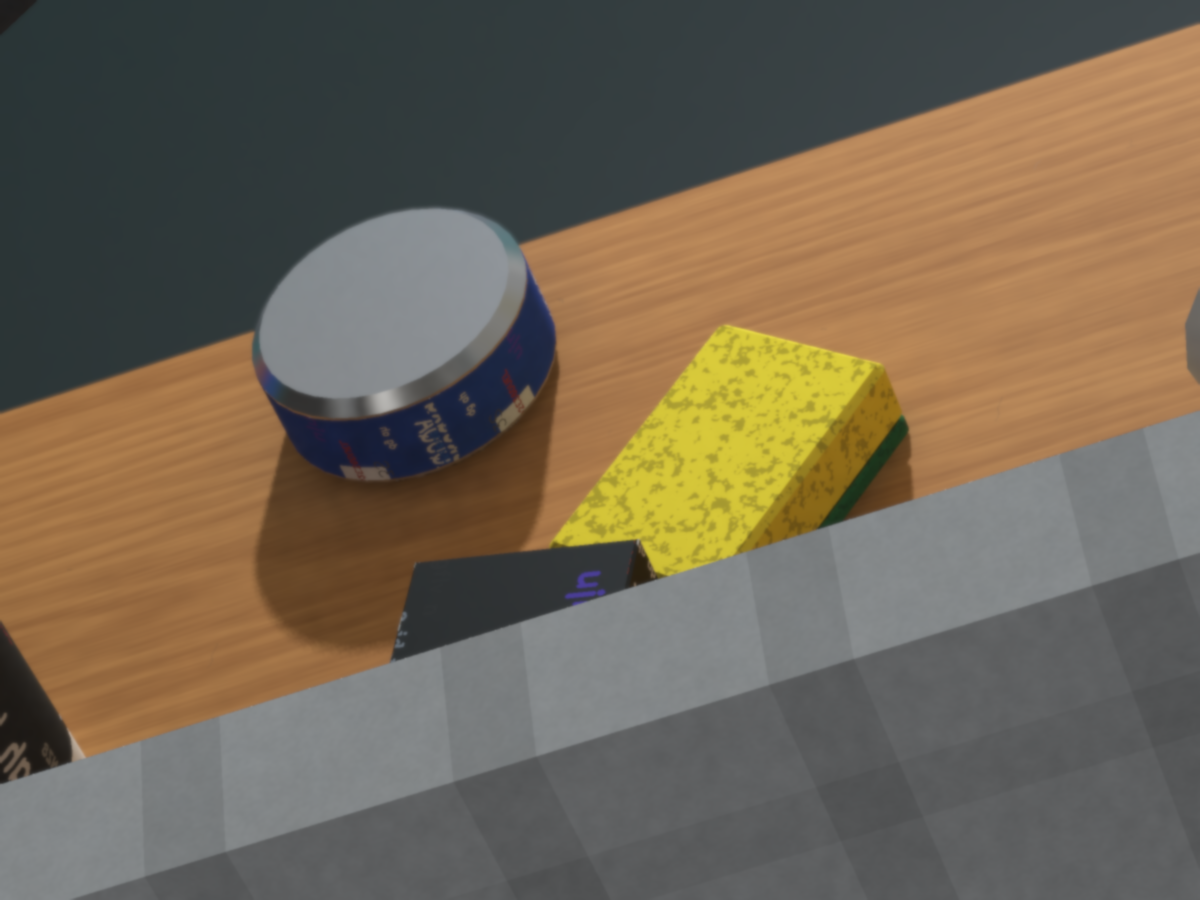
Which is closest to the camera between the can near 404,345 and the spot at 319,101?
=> The closer one is the can near 404,345.
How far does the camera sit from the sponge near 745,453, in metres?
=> About 1.24 meters from the camera.
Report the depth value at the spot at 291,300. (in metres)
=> 1.34 meters.
